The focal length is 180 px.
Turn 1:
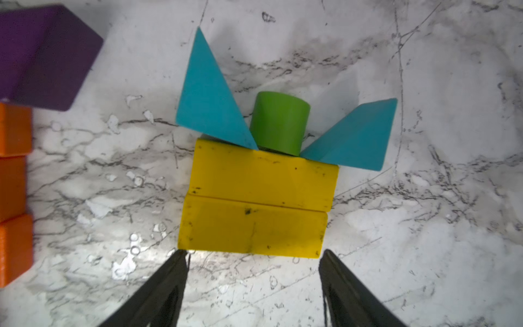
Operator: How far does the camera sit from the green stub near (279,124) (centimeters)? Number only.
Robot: 10.5
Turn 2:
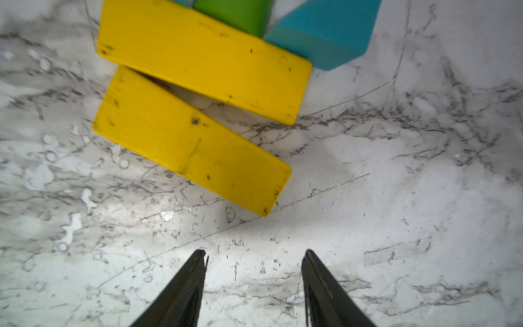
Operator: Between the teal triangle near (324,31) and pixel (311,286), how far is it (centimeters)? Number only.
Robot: 10.2
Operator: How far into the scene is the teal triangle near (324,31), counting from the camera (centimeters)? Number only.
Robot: 7.3
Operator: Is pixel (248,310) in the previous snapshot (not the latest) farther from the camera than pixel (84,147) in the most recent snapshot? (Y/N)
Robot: Y.
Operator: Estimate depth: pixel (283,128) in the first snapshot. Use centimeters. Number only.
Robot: 10.6
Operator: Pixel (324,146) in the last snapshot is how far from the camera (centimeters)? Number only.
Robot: 11.4
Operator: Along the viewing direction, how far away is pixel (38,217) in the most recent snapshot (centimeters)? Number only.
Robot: 9.6
